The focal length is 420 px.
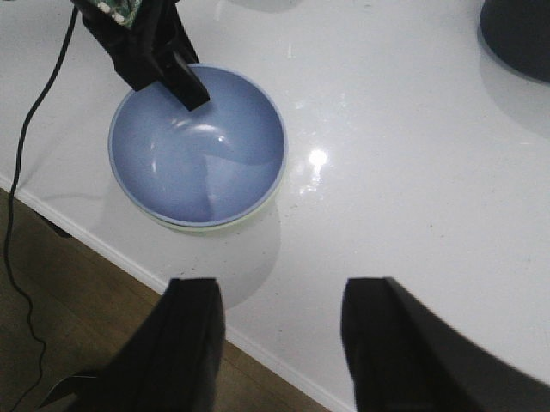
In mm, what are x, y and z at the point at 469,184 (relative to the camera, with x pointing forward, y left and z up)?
(390, -181, 10)

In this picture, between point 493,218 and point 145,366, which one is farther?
point 493,218

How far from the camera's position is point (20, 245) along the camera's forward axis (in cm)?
117.2

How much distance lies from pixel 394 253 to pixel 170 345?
30.2 centimetres

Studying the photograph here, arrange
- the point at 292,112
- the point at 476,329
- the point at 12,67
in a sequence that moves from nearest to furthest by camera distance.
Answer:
the point at 476,329, the point at 292,112, the point at 12,67

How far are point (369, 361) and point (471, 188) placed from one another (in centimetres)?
34.5

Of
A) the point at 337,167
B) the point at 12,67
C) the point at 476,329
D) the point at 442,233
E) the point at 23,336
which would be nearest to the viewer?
the point at 476,329

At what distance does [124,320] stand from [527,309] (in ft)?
3.152

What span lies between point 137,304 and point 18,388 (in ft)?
1.055

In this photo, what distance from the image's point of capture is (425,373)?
3.13 inches

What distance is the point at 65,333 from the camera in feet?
3.486

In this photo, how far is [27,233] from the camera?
1.190m

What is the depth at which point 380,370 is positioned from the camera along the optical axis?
0.268 ft

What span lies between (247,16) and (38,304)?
961 millimetres

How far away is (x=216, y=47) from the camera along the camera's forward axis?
0.477 m

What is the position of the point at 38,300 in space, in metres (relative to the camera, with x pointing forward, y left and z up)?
(1.102, 0.604, -0.271)

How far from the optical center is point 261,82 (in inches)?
17.80

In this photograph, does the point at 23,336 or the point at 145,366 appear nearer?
the point at 145,366

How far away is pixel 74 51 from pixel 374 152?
1.140 feet

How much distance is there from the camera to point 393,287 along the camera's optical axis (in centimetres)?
10.3

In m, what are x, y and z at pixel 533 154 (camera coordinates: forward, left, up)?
(0.405, -0.247, 0.040)

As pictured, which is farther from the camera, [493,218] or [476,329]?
[493,218]

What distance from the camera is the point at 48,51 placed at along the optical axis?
0.476 meters
